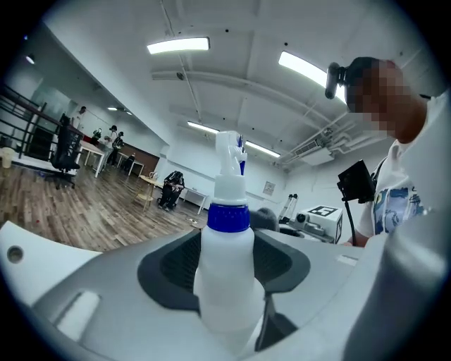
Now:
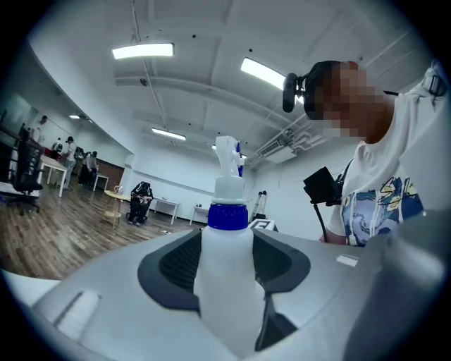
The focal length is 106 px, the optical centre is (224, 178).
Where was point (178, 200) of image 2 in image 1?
[207, 192]
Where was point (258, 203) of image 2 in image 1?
[287, 206]
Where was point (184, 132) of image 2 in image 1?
[218, 126]
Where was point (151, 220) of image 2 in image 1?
[180, 207]
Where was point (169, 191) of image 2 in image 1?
[200, 182]
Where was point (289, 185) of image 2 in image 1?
[323, 189]
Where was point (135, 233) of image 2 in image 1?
[164, 217]
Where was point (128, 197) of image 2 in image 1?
[161, 184]
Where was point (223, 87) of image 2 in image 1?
[260, 81]
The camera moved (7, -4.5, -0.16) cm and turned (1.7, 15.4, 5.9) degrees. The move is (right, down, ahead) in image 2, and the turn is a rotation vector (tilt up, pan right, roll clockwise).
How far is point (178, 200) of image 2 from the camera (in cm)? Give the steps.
Match in image 1: (207, 192)
Lens distortion: small
Without the rotation = (207, 192) rotated by (-1.7, -15.4, -5.9) degrees = (177, 200)
Parallax in x = 177 − 178 = -1 px, too small to triangulate
Depth by eye ≈ 403.3 cm
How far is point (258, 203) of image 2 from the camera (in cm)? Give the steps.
Match in image 1: (287, 206)
Lens distortion: too large to triangulate
Depth by eye ≈ 380.0 cm
